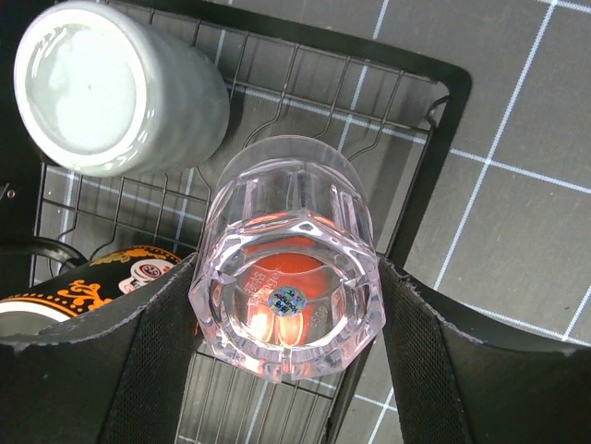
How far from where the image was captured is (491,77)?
24.8cm

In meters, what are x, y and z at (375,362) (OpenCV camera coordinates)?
(0.066, 0.117, 0.302)

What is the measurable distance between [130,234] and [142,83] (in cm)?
17.6

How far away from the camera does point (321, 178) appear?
13.8cm

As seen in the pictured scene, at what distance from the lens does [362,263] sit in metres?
0.118

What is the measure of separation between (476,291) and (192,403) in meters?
0.271

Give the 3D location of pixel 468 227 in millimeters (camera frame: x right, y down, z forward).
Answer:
(129, 4, 270)

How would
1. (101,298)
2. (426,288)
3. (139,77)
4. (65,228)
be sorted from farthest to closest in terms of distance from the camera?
(65,228), (101,298), (139,77), (426,288)

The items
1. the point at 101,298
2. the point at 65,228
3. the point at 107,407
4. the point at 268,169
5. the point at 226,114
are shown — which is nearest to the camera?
the point at 107,407

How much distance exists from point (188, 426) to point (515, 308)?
309 millimetres

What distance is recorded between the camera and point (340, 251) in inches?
4.60

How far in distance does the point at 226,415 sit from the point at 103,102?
28.9 centimetres

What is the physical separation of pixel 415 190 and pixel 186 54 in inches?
7.07

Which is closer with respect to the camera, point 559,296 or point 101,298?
point 101,298

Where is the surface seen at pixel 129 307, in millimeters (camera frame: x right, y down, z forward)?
(-43, 22, 92)

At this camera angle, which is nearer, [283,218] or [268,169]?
[283,218]

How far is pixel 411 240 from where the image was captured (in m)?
0.276

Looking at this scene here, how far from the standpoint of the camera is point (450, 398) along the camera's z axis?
0.261 feet

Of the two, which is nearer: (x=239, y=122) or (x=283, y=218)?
(x=283, y=218)

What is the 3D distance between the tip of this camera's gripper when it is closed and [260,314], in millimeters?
29

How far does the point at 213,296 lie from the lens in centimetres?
12.1

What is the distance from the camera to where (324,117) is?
0.269m

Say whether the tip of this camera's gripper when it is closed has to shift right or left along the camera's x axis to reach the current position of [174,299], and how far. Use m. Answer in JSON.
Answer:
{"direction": "left", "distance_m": 0.035}

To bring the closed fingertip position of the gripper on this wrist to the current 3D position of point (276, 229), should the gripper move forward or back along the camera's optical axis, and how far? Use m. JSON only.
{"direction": "back", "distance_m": 0.035}

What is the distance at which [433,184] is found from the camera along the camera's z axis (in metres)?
0.267

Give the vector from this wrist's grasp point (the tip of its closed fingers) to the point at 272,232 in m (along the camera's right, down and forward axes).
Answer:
(-0.005, -0.015, -0.035)

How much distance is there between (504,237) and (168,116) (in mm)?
244
